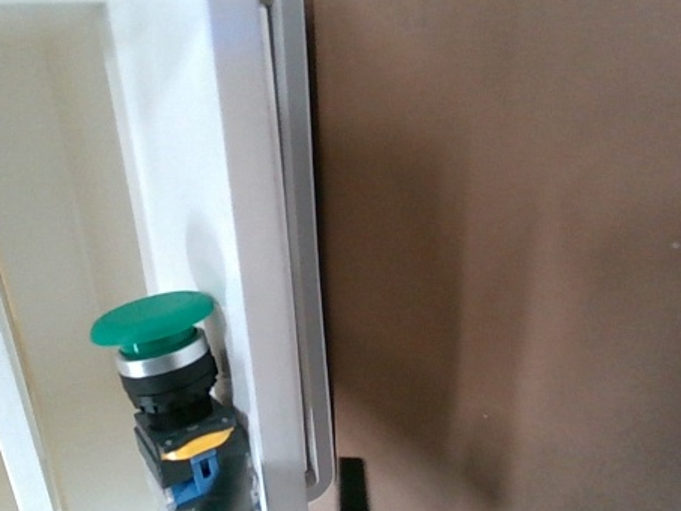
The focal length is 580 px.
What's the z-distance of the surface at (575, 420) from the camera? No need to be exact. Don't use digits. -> One hundred seventy-five millimetres
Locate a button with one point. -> (164, 377)
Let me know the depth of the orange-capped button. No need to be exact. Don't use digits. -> Not visible
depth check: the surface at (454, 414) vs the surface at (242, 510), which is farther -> The surface at (454, 414)
